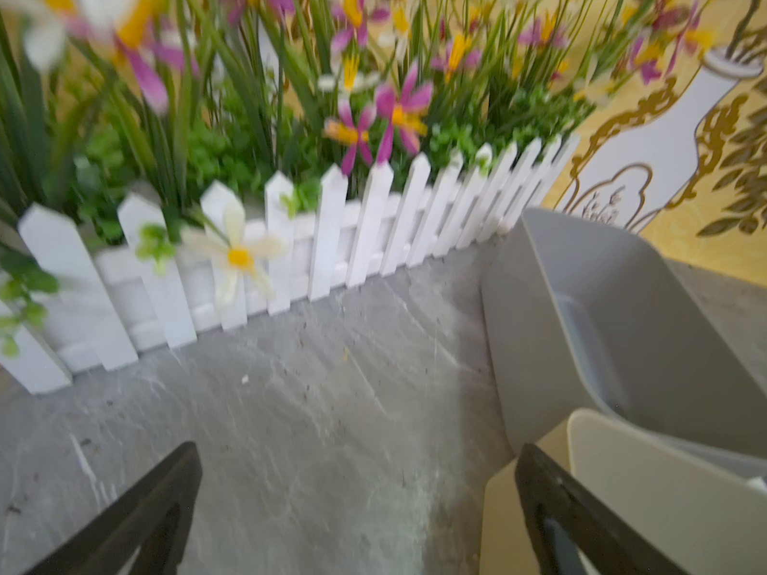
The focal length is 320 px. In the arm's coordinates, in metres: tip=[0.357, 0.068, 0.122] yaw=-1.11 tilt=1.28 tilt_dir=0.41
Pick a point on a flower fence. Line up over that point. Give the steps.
Flower fence: pixel (338, 238)
Going straight down, the gripper lands at: (316, 541)
Error right in the picture ≈ -0.002 m
Error up in the picture ≈ 0.165 m
Picture right, in the arm's axes = (cos(yaw), sin(yaw)) = (cos(-1.11), sin(-1.11)) = (0.445, -0.896)
Picture up, in the arm's axes = (-sin(yaw), cos(yaw)) = (0.896, 0.445)
Move = error right * picture right + error up * picture up = -0.002 * (0.445, -0.896) + 0.165 * (0.896, 0.445) = (0.147, 0.075) m
Goal = tip + move = (0.357, 0.068) + (0.147, 0.075) = (0.504, 0.143) m
Distance to move = sqrt(0.147^2 + 0.075^2) = 0.165 m
Lined up already (within 0.02 m)? 0.165 >= 0.02, so no
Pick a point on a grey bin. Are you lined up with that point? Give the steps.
Grey bin: pixel (629, 328)
Going straight down, the gripper lands at: (316, 541)
Error right in the picture ≈ 0.285 m
Error up in the picture ≈ 0.156 m
Picture right, in the arm's axes = (cos(yaw), sin(yaw)) = (cos(-1.11), sin(-1.11)) = (0.445, -0.896)
Picture up, in the arm's axes = (-sin(yaw), cos(yaw)) = (0.896, 0.445)
Move = error right * picture right + error up * picture up = 0.285 * (0.445, -0.896) + 0.156 * (0.896, 0.445) = (0.267, -0.186) m
Goal = tip + move = (0.357, 0.068) + (0.267, -0.186) = (0.624, -0.118) m
Distance to move = sqrt(0.267^2 + (-0.186)^2) = 0.325 m
Lined up (within 0.02 m)? 0.325 >= 0.02, so no
